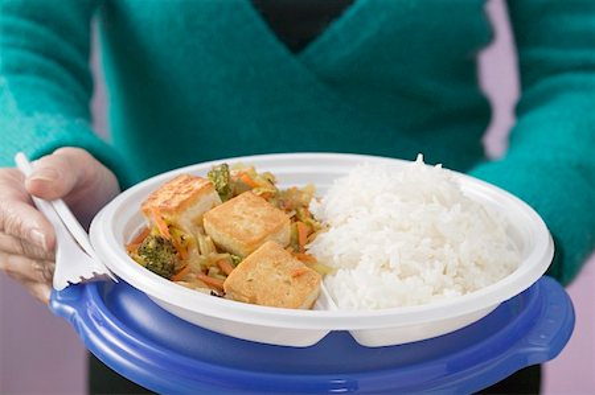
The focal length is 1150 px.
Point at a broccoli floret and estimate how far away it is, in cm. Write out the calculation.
Location: (158, 255)
Edges: (144, 239), (172, 275)
Size in pixels = sqrt((172 - 144)^2 + (275 - 239)^2) = 46 px
True size: about 2.3 cm
Distance = focal length * true size / size in pixels = 1150 * 2.3 / 46 = 57.5 cm
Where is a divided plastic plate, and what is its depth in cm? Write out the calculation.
Location: (320, 316)
Edges: (98, 252), (542, 272)
Size in pixels = sqrt((542 - 98)^2 + (272 - 252)^2) = 444 px
True size: about 22.0 cm
Distance = focal length * true size / size in pixels = 1150 * 22.0 / 444 = 57.0 cm
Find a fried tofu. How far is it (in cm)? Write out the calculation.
Location: (274, 279)
Edges: (229, 275), (319, 284)
Size in pixels = sqrt((319 - 229)^2 + (284 - 275)^2) = 90 px
True size: about 4.6 cm
Distance = focal length * true size / size in pixels = 1150 * 4.6 / 90 = 58.8 cm
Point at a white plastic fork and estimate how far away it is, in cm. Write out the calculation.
Location: (68, 241)
Edges: (21, 152), (89, 280)
Size in pixels = sqrt((89 - 21)^2 + (280 - 152)^2) = 145 px
True size: about 7.9 cm
Distance = focal length * true size / size in pixels = 1150 * 7.9 / 145 = 62.7 cm
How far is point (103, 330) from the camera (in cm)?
58.7
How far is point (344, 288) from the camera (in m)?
0.595
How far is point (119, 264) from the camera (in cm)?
58.9
